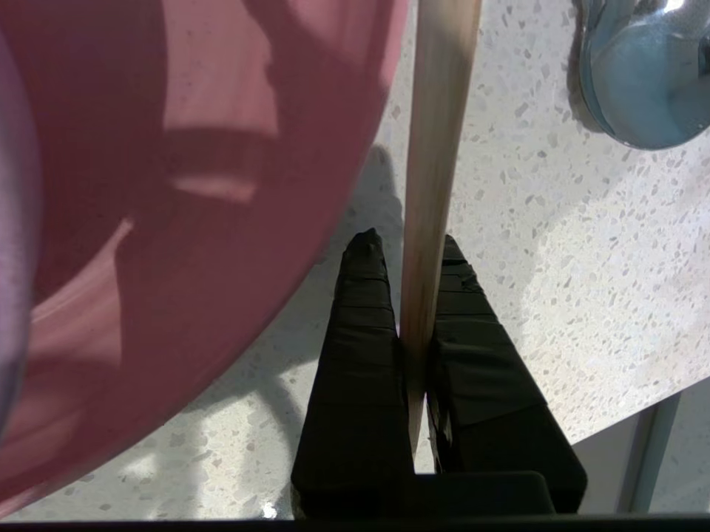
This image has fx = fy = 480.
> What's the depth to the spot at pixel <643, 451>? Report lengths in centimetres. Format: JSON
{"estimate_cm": 40.4}
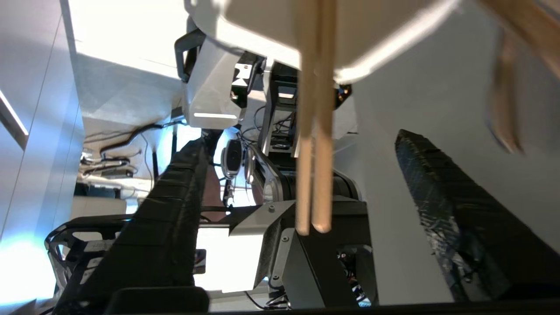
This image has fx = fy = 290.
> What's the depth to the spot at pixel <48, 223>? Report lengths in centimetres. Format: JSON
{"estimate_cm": 93.6}
